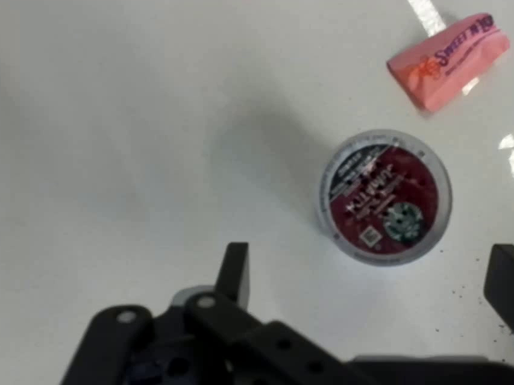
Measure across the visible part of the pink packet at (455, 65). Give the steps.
True size ≈ 2.8 cm
Endpoints: (434, 35), (469, 83)
Size in pixels = √((469 - 434)² + (83 - 35)²) = 59 px
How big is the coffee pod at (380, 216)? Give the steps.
True size ≈ 5.0 cm
Endpoints: (369, 263), (401, 132)
Size in pixels = √((401 - 369)² + (263 - 132)²) = 135 px
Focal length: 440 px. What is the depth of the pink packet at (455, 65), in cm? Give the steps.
Distance = focal length · true size / size in pixels = 440 · 2.8 / 59 = 20.9 cm
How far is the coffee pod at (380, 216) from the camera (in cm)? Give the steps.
Distance = focal length · true size / size in pixels = 440 · 5.0 / 135 = 16.3 cm
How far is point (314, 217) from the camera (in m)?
0.207
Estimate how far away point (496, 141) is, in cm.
21.2
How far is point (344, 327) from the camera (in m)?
0.202
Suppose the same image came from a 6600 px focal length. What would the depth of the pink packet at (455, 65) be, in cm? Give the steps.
Distance = focal length · true size / size in pixels = 6600 · 2.8 / 59 = 313.2 cm
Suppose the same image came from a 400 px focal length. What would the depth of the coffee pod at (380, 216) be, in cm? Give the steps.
Distance = focal length · true size / size in pixels = 400 · 5.0 / 135 = 14.8 cm
